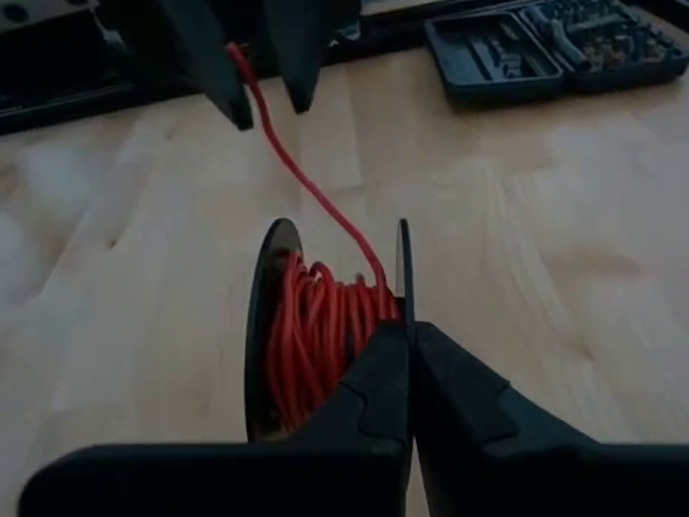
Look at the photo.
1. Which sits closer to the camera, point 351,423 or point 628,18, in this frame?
Point 351,423.
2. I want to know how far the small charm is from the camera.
No small charm in this image.
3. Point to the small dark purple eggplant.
Not found.
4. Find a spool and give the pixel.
265,323
